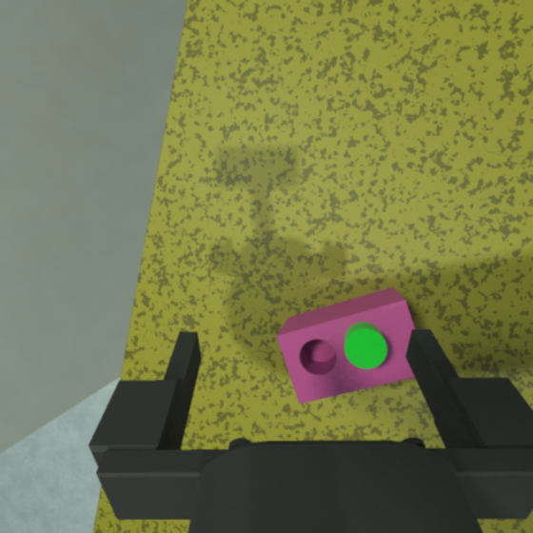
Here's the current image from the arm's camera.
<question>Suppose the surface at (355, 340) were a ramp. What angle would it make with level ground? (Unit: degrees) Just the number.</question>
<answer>0</answer>
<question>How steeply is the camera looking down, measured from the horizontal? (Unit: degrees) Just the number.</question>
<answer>77</answer>
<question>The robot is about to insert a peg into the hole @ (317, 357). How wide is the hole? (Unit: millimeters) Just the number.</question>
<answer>26</answer>
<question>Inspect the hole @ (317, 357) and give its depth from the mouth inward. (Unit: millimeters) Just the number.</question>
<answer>27</answer>
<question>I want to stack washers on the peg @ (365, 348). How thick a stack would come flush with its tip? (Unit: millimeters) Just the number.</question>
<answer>19</answer>
